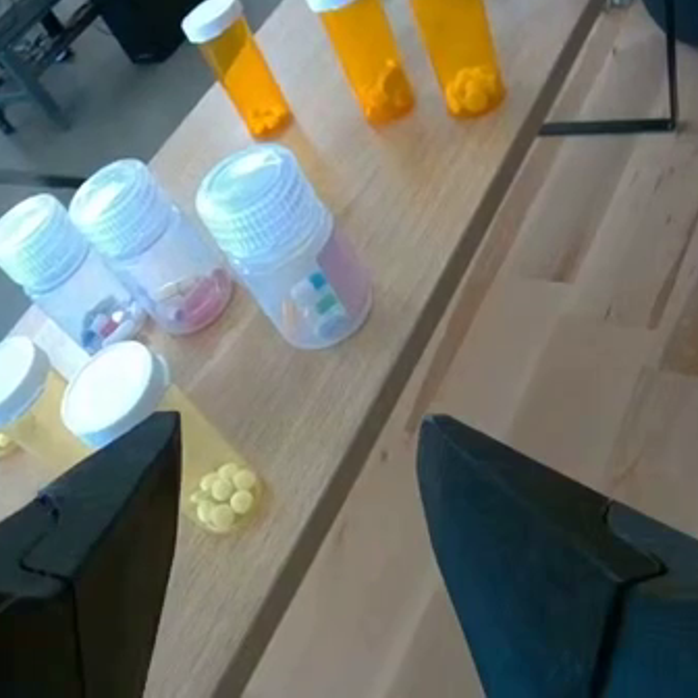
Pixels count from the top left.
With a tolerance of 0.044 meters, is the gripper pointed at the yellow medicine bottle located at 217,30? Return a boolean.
false
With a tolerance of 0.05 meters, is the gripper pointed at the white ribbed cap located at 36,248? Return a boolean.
false
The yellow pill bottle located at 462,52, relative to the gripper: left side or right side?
Pretty sure it's right.
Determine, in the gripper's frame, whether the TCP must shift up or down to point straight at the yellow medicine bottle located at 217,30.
It's up.
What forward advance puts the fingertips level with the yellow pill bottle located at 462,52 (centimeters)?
16.7 centimeters forward.
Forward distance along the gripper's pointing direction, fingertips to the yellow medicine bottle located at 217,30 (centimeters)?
Looks like 21.6 centimeters.
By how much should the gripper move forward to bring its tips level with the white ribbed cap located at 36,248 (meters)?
It's 0.140 meters.
